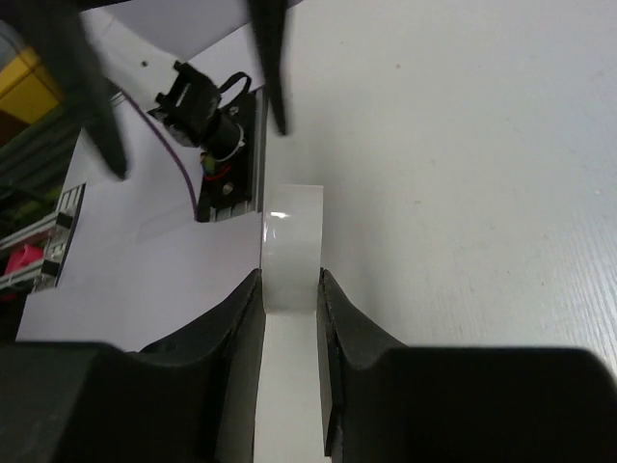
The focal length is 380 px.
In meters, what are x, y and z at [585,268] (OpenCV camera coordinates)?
(0.220, 0.025, 0.296)

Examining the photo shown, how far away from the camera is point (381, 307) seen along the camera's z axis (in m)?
0.37

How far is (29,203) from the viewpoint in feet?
10.17

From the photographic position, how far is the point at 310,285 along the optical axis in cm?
12.7

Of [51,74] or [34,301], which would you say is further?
[34,301]

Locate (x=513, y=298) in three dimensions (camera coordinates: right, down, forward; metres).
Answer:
(0.172, 0.052, 0.315)

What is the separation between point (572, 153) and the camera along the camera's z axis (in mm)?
333

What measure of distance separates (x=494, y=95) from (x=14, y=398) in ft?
1.49

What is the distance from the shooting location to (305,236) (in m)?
0.12

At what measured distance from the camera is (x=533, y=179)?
0.34 m

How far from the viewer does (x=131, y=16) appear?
70.3cm

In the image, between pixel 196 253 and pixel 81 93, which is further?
pixel 196 253

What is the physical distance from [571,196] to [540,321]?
0.369ft

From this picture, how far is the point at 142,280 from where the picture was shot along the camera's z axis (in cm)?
59.7

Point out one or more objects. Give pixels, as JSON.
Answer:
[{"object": "glossy white tape ring", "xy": [292, 251]}]

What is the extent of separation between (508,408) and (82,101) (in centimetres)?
14.1

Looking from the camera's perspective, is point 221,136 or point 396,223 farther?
point 221,136

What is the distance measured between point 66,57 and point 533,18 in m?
0.47
